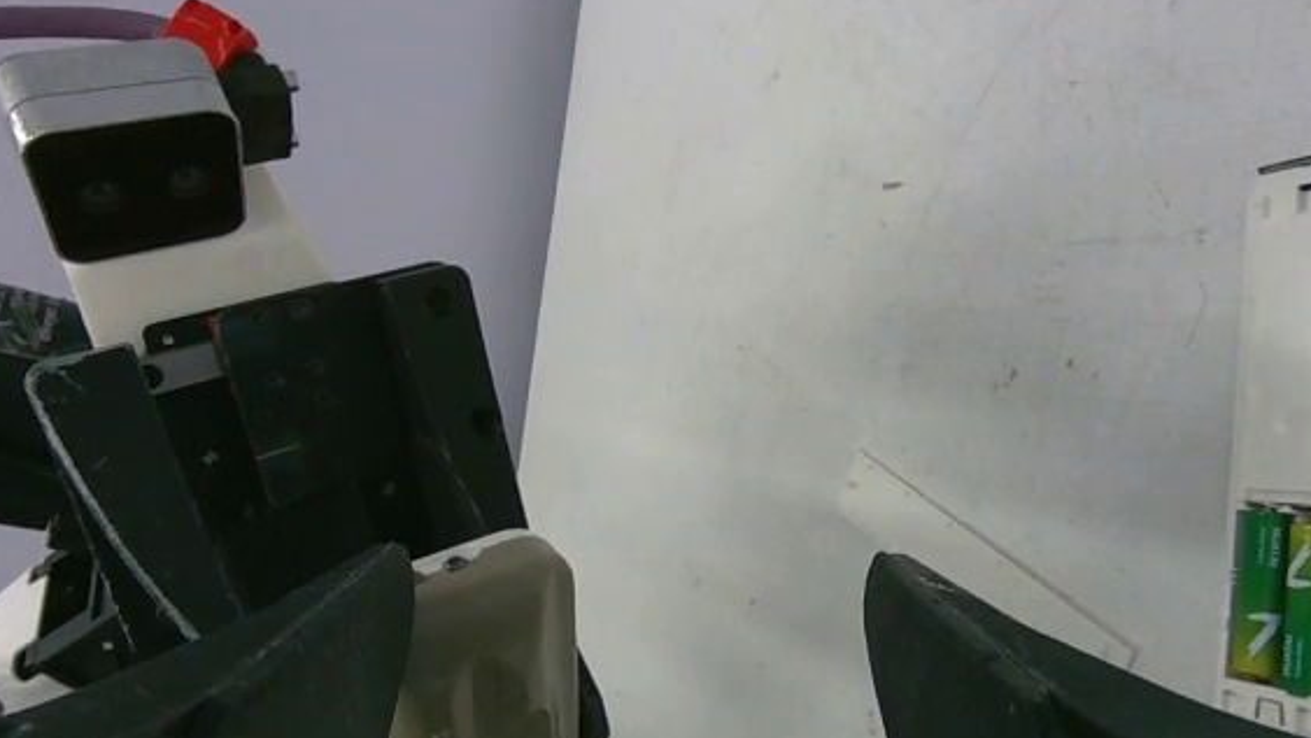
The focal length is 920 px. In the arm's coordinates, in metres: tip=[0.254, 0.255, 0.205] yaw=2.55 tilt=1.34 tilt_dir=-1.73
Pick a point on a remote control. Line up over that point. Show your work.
Remote control: pixel (1305, 315)
Spot straight below the gripper: (1253, 602)
Gap right in the image ≈ 0.023 m
Gap up in the image ≈ 0.071 m
Image right, in the arm's axes = (cos(yaw), sin(yaw)) = (cos(2.55), sin(2.55)) = (-0.830, 0.558)
Image up, in the arm's axes = (-sin(yaw), cos(yaw)) = (-0.558, -0.830)
Move = gap right · image right + gap up · image up = 0.023 · (-0.830, 0.558) + 0.071 · (-0.558, -0.830) = (-0.059, -0.046) m
Target = tip + move = (0.254, 0.255) + (-0.059, -0.046) = (0.195, 0.209) m
Distance to move = √((-0.059)² + (-0.046)²) = 0.075 m
Lined up before moving (within 0.02 m)? 0.075 ≥ 0.02, so no
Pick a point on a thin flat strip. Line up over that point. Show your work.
Thin flat strip: pixel (986, 557)
Spot straight below the gripper: (1253, 602)
Gap right in the image ≈ -0.103 m
Gap up in the image ≈ 0.022 m
Image right, in the arm's axes = (cos(yaw), sin(yaw)) = (cos(2.55), sin(2.55)) = (-0.830, 0.558)
Image up, in the arm's axes = (-sin(yaw), cos(yaw)) = (-0.558, -0.830)
Move = gap right · image right + gap up · image up = -0.103 · (-0.830, 0.558) + 0.022 · (-0.558, -0.830) = (0.073, -0.076) m
Target = tip + move = (0.254, 0.255) + (0.073, -0.076) = (0.327, 0.179) m
Distance to move = √(0.073² + (-0.076)²) = 0.105 m
Lined up before moving (within 0.02 m)? 0.105 ≥ 0.02, so no
